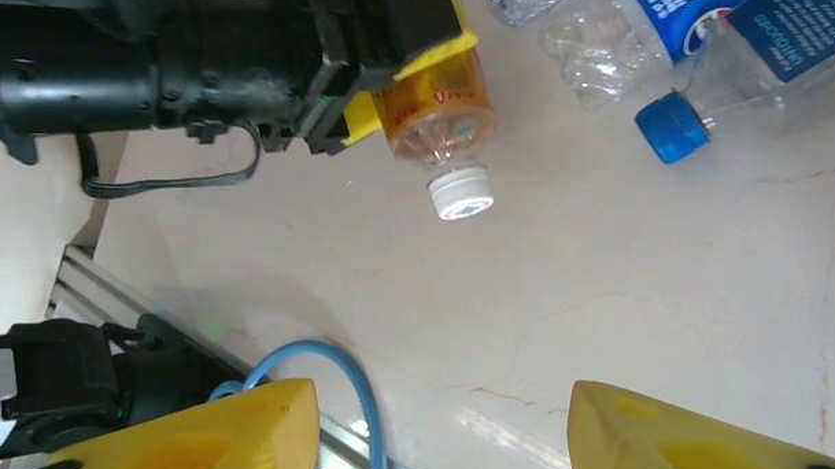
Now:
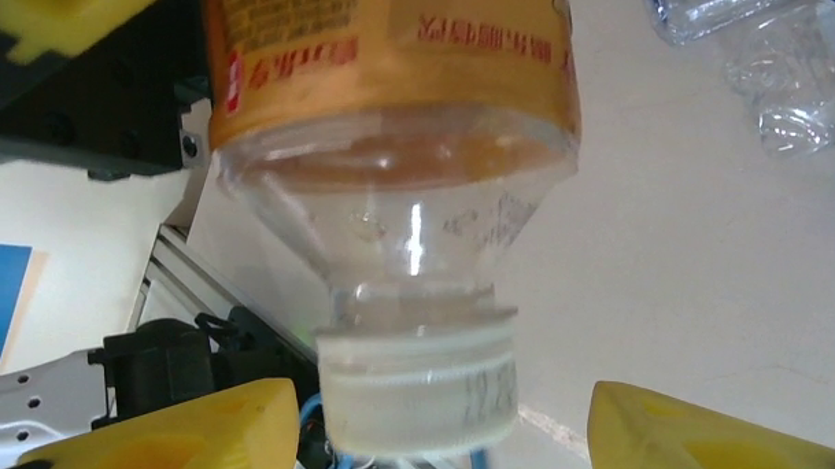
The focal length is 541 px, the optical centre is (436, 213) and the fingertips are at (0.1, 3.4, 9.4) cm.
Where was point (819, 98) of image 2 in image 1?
[610, 55]
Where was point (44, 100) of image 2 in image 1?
out of view
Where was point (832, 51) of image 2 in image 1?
[615, 17]
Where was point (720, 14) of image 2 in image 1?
out of view
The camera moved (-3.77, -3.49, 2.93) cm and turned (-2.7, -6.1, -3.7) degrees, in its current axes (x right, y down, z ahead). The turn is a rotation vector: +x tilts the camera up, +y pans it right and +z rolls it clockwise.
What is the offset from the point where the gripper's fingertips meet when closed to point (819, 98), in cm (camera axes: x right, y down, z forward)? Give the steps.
Same point in image 1: (610, 55)
Lens distortion: small
With the camera's turn undone = (610, 55) rotated by (2.7, 6.1, 3.7) degrees = (691, 34)
Shift in x = 691 - 819 = -128 px
Pixels from centre = 691 - 436 = 255 px
Depth = (focal length * move right - pixels from centre * move ahead) / shift = (541 * (-3.77) - 255 * 2.93) / (-128) = (-2039.57 - 747.15) / (-128) = -2786.72 / (-128) = 21.8 cm
Right of the camera: about 15.7 cm
Down from the camera: about -4.7 cm
Offset = (right, down, depth) - fingertips = (15.7, -4.7, 21.8) - (0.1, 3.4, 9.4) = (15.6, -8.1, 12.4) cm
If I closed now, would that point be between the fingertips? no
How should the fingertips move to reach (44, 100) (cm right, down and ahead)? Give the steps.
Same point in image 1: out of view, so can't triangulate
Depth: about 8.9 cm
Right of the camera = (x - centre x) * depth / focal length = (44 - 436) * 8.9 / 541 = -6.4 cm
Down from the camera = (y - centre y) * depth / focal length = (100 - 213) * 8.9 / 541 = -1.9 cm
Offset = (right, down, depth) - fingertips = (-6.4, -1.9, 8.9) - (0.1, 3.4, 9.4) = (-6.5, -5.3, -0.5) cm
If I closed now, would that point be between the fingertips? no
